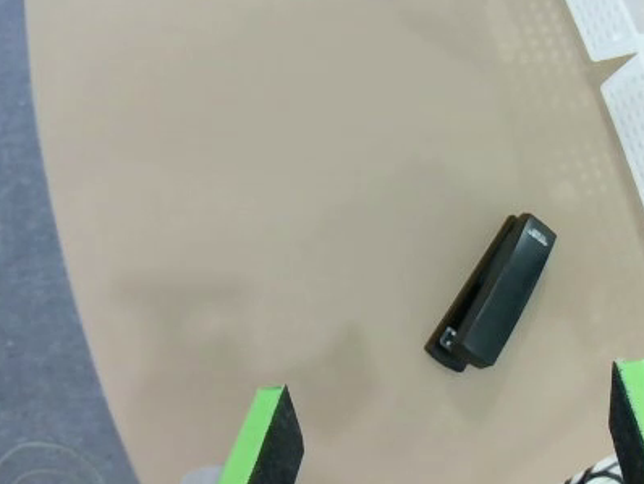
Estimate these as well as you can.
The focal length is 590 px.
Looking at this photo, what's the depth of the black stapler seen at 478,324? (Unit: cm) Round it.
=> 37 cm.
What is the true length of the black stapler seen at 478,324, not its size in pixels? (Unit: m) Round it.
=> 0.12 m.
